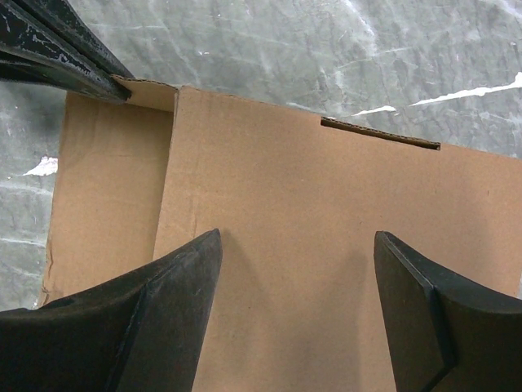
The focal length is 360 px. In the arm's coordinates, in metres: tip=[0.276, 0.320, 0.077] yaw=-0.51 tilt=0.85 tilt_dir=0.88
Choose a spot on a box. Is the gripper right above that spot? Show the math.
Box: pixel (191, 161)
Going straight down, the gripper lands at: (294, 235)
Error right in the image ≈ -0.044 m
Error up in the image ≈ 0.032 m
Image right, in the arm's axes = (cos(yaw), sin(yaw)) = (cos(-0.51), sin(-0.51)) = (0.873, -0.488)
Image up, in the arm's axes = (-sin(yaw), cos(yaw)) = (0.488, 0.873)
Move = error right · image right + error up · image up = -0.044 · (0.873, -0.488) + 0.032 · (0.488, 0.873) = (-0.023, 0.049) m
New position = tip + move = (0.276, 0.320) + (-0.023, 0.049) = (0.253, 0.369) m
Distance to move = √((-0.023)² + 0.049²) = 0.054 m
Lined up (within 0.02 m)? 0.054 ≥ 0.02, so no
